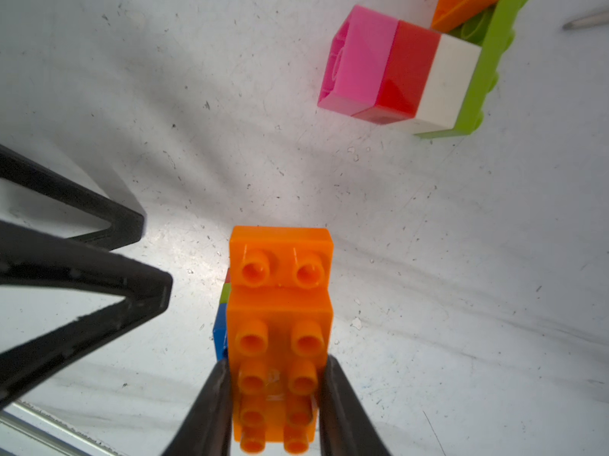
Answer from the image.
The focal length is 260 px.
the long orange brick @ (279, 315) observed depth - 3 inches.
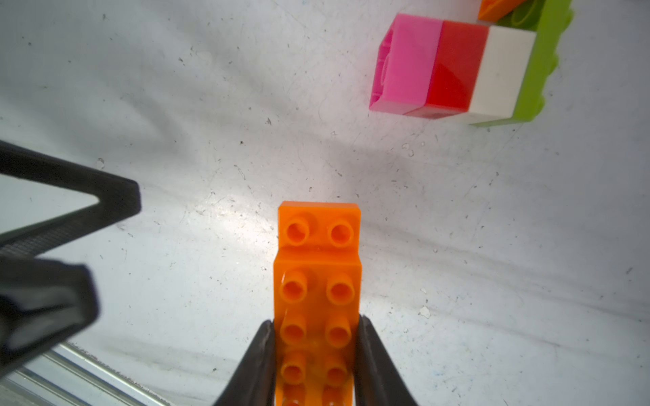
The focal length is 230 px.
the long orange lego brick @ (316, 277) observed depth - 3 inches.
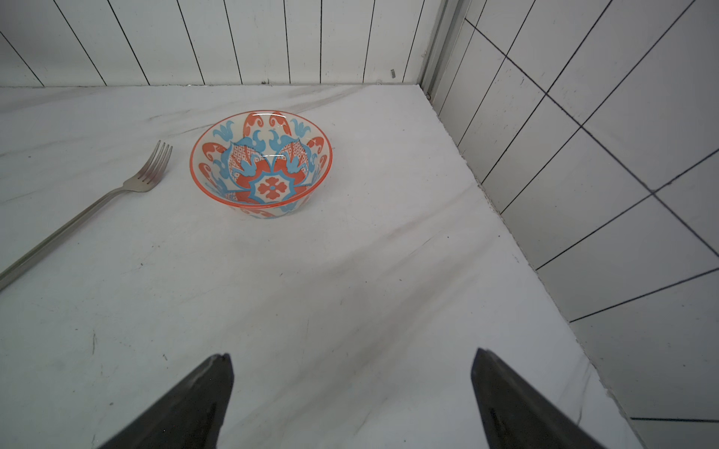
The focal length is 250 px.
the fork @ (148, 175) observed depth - 10 inches.
